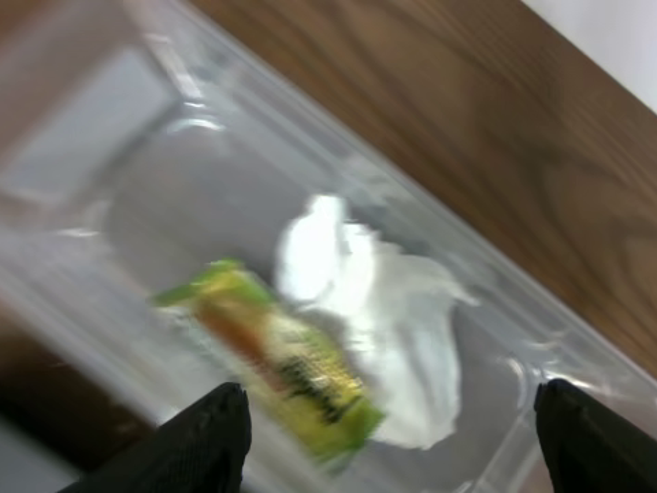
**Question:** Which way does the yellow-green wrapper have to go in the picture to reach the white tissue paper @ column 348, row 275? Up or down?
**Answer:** up

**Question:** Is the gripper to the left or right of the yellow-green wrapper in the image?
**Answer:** right

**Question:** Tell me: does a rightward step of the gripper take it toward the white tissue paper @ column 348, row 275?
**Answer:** no

